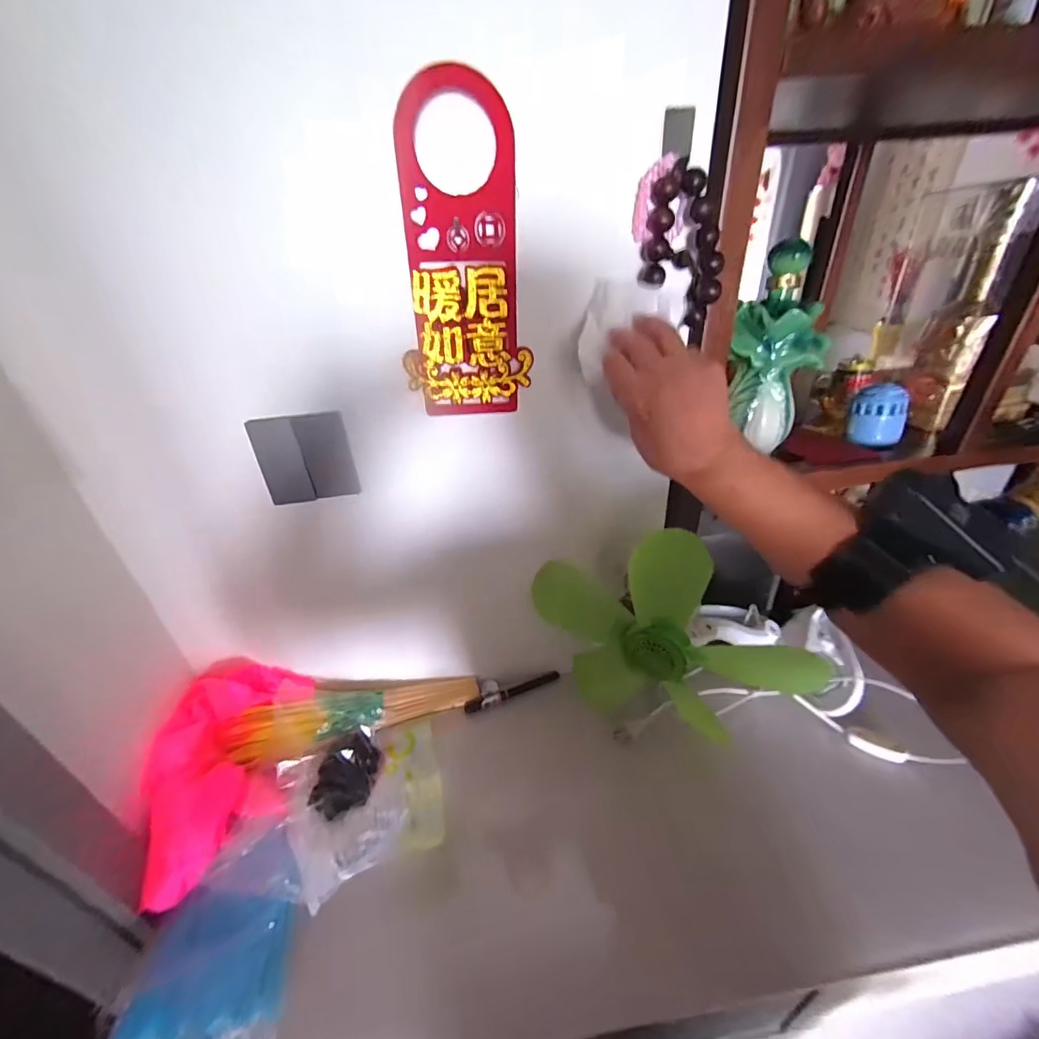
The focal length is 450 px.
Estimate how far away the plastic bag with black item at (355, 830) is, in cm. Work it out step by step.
Edge pixels: (286, 834), (442, 777)
True size ≈ 18.4 cm
Size in the image = √((442 − 286)² + (834 − 777)²) = 166 px
Distance from the camera = focal length × true size ÷ size in the image = 450 × 18.4 ÷ 166 = 49.9 cm
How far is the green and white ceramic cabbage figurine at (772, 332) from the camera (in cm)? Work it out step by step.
Edge pixels: (797, 238), (764, 454)
True size ≈ 26.6 cm
Size in the image = √((797 − 764)² + (454 − 238)²) = 219 px
Distance from the camera = focal length × true size ÷ size in the image = 450 × 26.6 ÷ 219 = 54.7 cm
